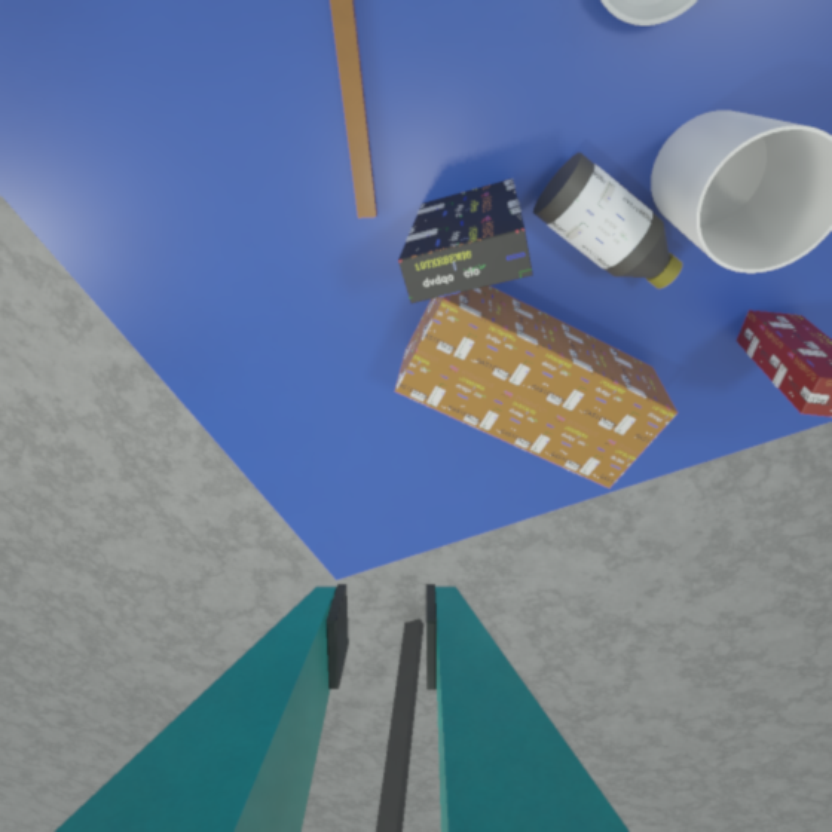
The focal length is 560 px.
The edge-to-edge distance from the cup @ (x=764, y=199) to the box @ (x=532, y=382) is 13 cm.
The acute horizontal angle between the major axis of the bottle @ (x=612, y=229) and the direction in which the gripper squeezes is 35 degrees.
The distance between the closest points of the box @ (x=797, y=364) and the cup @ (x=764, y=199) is 10 cm.
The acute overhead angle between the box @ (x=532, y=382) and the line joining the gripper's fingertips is 26 degrees.
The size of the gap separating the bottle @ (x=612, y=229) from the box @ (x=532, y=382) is 7 cm.
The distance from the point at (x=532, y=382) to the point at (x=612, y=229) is 15 cm.
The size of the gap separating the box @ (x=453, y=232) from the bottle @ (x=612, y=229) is 1 cm.
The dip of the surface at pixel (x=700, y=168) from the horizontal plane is 90 degrees.
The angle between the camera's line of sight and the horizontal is 57 degrees.
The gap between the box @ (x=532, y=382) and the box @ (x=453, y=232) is 3 cm.
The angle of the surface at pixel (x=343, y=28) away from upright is 90 degrees.
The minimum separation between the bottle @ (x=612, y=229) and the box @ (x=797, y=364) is 10 cm.
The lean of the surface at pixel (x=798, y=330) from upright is 0 degrees.
